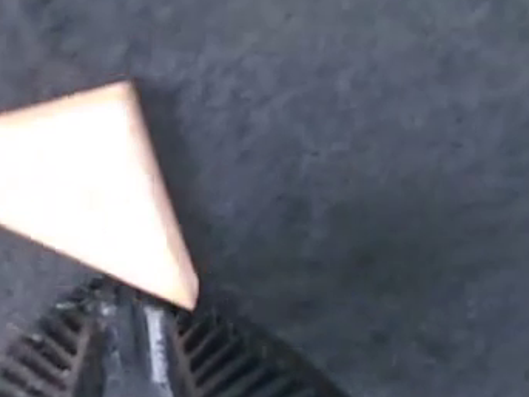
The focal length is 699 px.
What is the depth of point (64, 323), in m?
0.107
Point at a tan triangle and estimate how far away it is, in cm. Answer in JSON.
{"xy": [57, 184], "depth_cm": 9.4}
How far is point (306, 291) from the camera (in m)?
0.108
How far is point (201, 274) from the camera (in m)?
0.108
